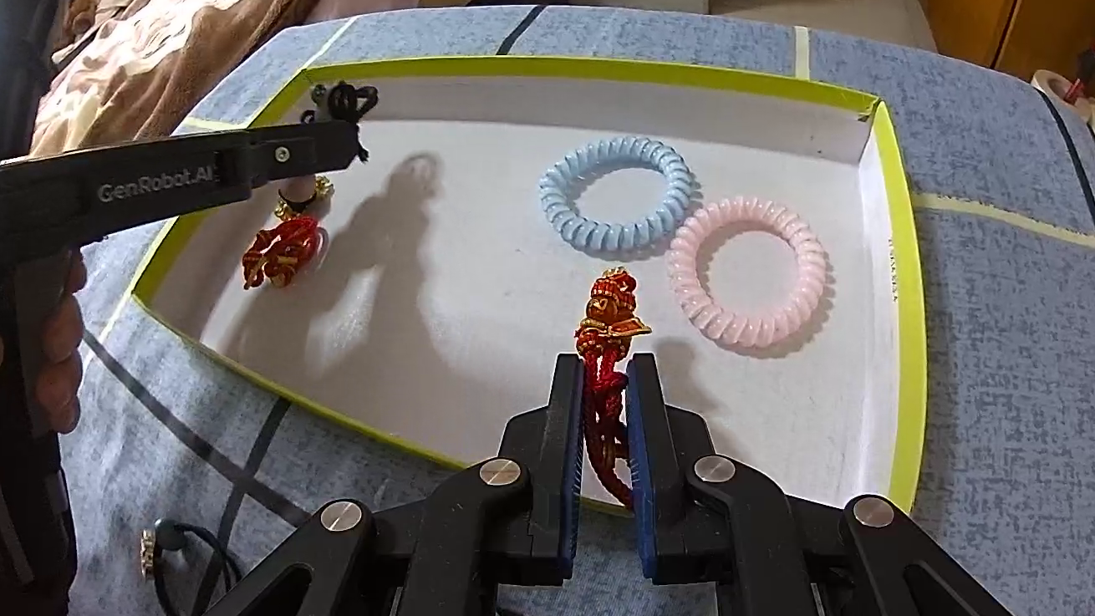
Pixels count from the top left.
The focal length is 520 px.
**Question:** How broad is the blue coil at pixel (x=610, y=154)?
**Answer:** 53 mm

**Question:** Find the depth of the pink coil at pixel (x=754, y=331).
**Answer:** 142 mm

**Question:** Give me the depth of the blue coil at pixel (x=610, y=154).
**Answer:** 193 mm

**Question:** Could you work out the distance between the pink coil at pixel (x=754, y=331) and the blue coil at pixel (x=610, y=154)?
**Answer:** 88 mm

